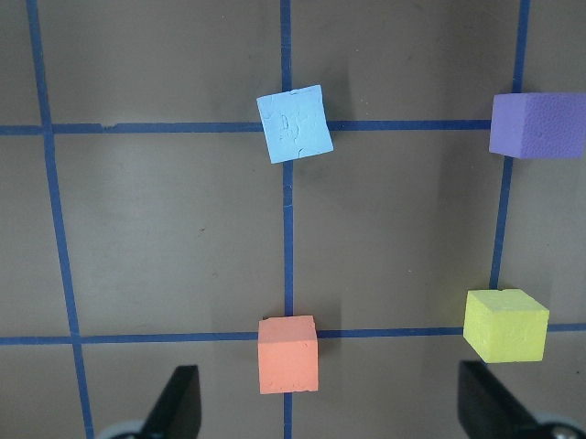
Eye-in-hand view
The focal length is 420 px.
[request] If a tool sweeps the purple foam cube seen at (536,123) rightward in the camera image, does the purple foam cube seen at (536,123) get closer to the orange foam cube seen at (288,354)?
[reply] No.
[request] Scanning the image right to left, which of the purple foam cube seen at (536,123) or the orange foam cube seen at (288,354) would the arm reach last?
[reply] The orange foam cube.
